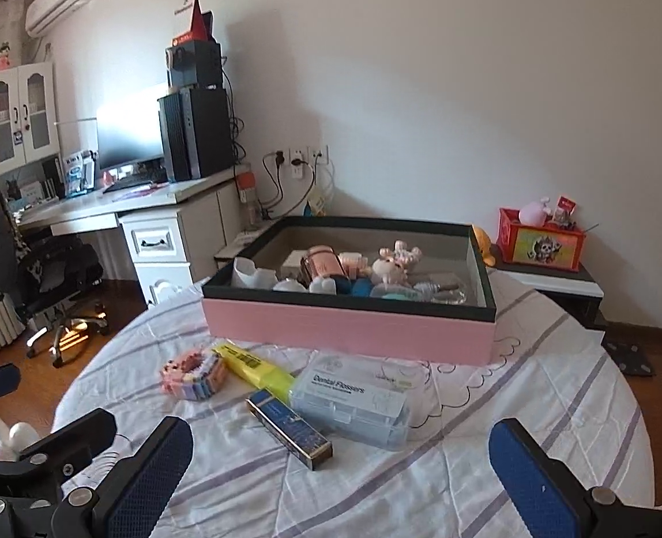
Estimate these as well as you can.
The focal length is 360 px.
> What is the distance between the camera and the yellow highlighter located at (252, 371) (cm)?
28.4 cm
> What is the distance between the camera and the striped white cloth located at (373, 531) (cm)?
16.3 cm
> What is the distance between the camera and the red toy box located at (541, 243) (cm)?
117.1 cm
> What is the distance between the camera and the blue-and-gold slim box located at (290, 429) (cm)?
22.7 cm
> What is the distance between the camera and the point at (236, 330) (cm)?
34.9 cm
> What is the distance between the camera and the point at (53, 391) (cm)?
123.9 cm
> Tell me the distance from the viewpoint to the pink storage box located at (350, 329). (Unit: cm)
31.3 cm
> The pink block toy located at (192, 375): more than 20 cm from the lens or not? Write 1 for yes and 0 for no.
1
